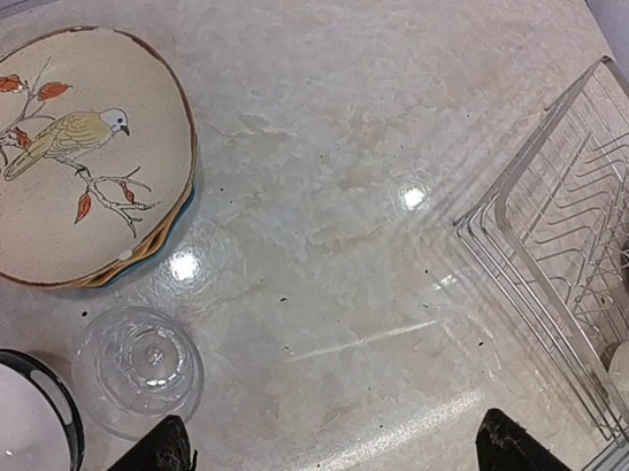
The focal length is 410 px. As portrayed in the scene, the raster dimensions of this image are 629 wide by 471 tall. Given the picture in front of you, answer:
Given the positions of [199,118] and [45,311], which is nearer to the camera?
[45,311]

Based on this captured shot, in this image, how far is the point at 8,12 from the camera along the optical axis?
312 millimetres

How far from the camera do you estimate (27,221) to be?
237 millimetres

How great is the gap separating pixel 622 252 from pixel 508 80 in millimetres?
282

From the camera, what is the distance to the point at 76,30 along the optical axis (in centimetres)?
25.5

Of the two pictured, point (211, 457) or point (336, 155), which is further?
point (336, 155)

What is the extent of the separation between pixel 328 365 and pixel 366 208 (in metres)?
0.14

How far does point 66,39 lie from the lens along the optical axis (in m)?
0.25

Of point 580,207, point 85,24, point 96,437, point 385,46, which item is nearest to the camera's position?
point 96,437

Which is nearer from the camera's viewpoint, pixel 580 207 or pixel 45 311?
pixel 45 311

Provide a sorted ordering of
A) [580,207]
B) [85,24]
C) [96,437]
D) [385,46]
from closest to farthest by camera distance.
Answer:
1. [96,437]
2. [85,24]
3. [385,46]
4. [580,207]

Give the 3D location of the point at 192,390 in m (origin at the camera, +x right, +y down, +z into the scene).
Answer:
(-0.099, 0.125, 0.303)

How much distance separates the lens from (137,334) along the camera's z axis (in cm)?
29.9

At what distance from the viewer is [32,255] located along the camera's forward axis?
23.1cm

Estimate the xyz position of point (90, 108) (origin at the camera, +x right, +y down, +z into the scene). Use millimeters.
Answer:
(-170, -95, 265)

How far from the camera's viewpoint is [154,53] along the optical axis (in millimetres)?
272

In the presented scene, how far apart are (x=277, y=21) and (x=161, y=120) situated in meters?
0.18

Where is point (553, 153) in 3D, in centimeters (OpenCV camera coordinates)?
(29.9, -10.4, 44.3)

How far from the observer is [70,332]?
0.28 metres

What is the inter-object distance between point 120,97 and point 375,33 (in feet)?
0.90

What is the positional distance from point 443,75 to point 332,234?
0.752 ft

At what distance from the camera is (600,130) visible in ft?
1.58

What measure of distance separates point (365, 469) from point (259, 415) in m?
0.11
